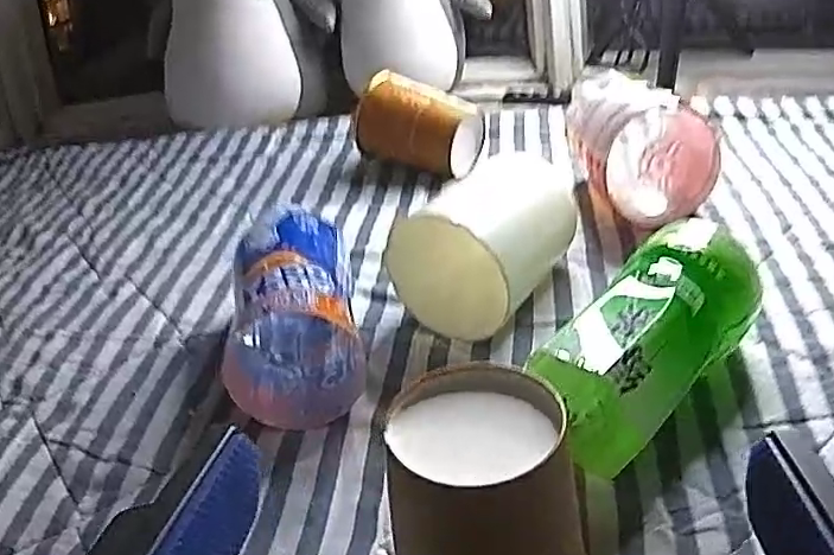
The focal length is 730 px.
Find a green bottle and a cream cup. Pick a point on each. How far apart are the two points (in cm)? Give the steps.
Green bottle: pixel (644, 336), depth ≈ 28.8 cm
Cream cup: pixel (478, 253), depth ≈ 35.9 cm
Offset in the image plane ≈ 7.6 cm
Depth offset = 35.9 - 28.8 = 7.1 cm
Straight-line distance = √(offset in the image plane² + depth offset²) = √(7.6² + 7.1²) = 10.4 cm
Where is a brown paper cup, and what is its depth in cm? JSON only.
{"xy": [490, 514], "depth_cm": 19.2}
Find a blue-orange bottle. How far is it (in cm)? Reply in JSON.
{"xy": [294, 324], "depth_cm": 31.6}
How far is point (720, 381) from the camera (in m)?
0.34
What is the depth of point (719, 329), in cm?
31.4
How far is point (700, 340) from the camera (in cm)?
30.6
